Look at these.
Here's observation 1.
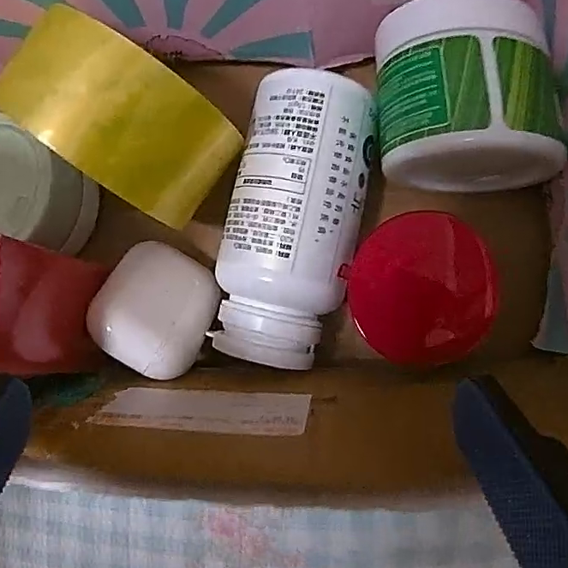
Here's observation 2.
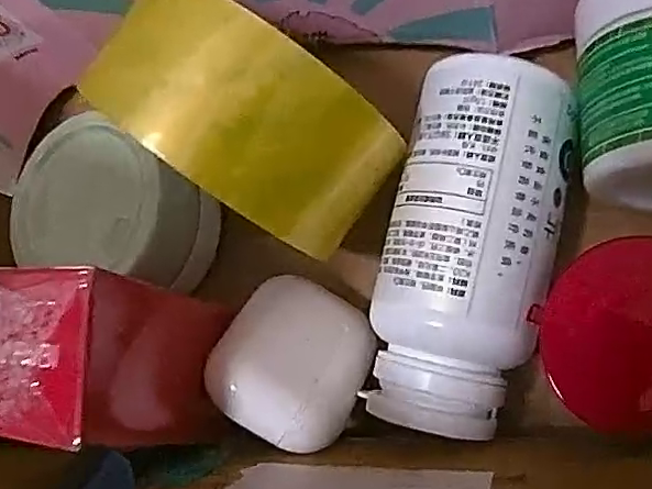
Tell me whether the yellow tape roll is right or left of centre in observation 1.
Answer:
Left
